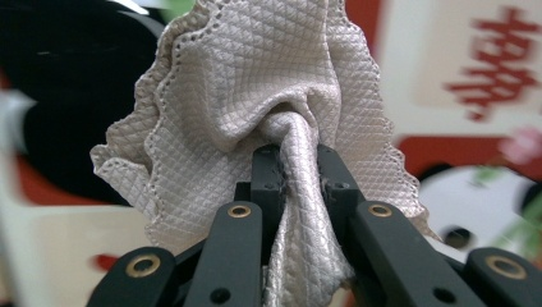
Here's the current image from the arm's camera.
Query: camera to the surface at <196, 257> distance pls
Use cm.
Result: About 6.9 centimeters.
Query: How far back from the lens is the surface at <332, 259>, in cm?
Result: Estimated at 6.9 centimeters.
Query: Distance of the surface at <283, 224> from the lens, in cm?
Result: Maybe 7.7 centimeters.
